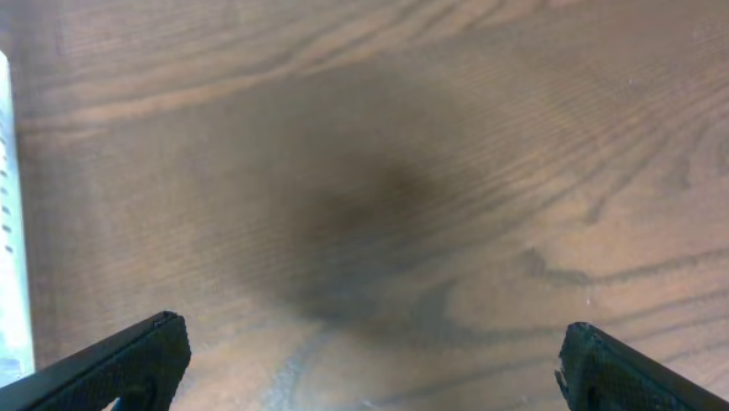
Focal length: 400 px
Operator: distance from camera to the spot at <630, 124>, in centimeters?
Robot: 28.4 centimeters
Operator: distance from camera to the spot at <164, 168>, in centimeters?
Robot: 27.6 centimeters
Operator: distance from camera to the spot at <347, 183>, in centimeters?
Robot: 26.9 centimeters
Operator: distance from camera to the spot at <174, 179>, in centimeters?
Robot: 27.3 centimeters
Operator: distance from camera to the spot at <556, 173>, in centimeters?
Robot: 27.0 centimeters
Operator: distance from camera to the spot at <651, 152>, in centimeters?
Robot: 27.5 centimeters
